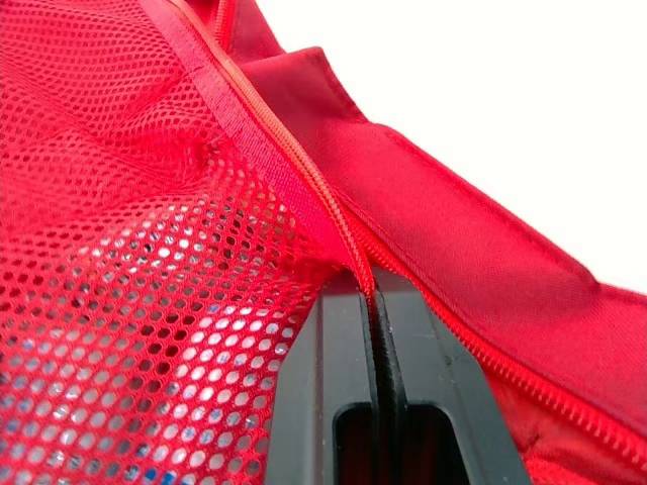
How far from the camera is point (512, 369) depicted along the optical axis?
8.3 centimetres

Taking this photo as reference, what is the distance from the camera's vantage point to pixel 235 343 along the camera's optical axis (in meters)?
0.087

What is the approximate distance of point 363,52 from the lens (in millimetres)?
170

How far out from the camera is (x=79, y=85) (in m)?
0.130

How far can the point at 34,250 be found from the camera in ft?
0.314

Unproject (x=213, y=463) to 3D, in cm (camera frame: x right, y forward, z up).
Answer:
(-2.1, 7.5, -4.2)

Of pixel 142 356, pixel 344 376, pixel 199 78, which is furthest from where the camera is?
pixel 199 78

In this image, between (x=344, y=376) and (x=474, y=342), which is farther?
(x=474, y=342)

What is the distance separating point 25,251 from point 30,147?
0.038 m

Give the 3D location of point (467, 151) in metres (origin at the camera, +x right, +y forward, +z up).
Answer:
(0.047, 0.130, 0.030)

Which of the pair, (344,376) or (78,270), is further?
(78,270)

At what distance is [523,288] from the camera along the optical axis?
95mm

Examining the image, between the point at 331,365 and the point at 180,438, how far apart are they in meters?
0.038

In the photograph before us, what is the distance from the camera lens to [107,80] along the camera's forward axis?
129mm

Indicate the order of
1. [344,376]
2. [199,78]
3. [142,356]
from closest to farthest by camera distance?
[344,376]
[142,356]
[199,78]

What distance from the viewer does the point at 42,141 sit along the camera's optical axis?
117 mm

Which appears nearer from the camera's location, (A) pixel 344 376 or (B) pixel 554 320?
(A) pixel 344 376

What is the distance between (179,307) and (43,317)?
2.9 cm

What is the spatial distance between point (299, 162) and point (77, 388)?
0.068 meters

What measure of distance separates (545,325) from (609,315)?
0.016 meters

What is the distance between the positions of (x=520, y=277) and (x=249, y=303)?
0.066 metres

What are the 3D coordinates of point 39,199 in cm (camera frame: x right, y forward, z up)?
(-7.7, 10.6, 1.2)

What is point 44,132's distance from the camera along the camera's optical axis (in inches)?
4.66
